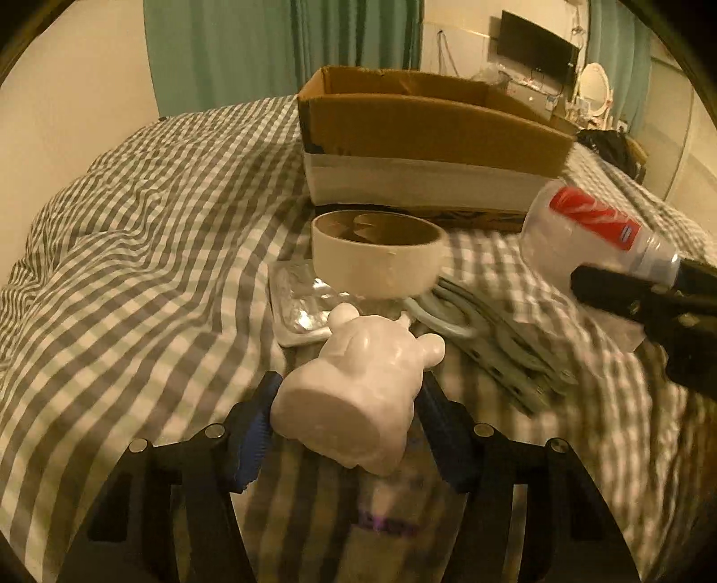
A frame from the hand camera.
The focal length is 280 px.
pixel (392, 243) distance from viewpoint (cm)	19.4
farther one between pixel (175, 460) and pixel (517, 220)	pixel (517, 220)
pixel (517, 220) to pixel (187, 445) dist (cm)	27.7
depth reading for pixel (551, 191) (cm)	10.6
